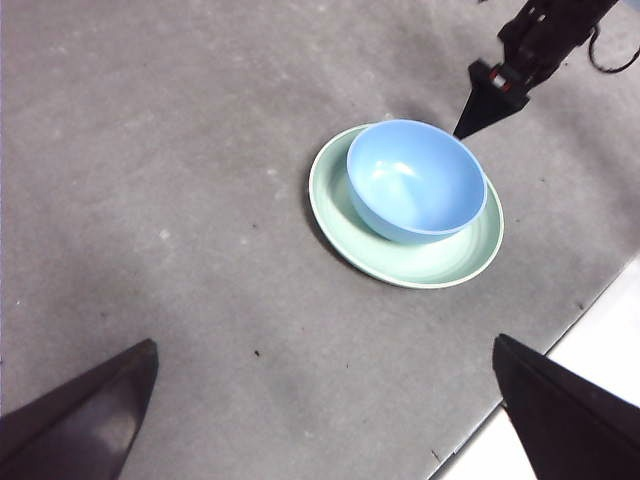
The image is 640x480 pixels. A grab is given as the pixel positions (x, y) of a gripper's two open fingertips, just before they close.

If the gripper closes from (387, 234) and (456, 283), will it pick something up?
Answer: No

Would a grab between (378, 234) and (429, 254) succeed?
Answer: No

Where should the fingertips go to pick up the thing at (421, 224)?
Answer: [[327, 153], [380, 179]]

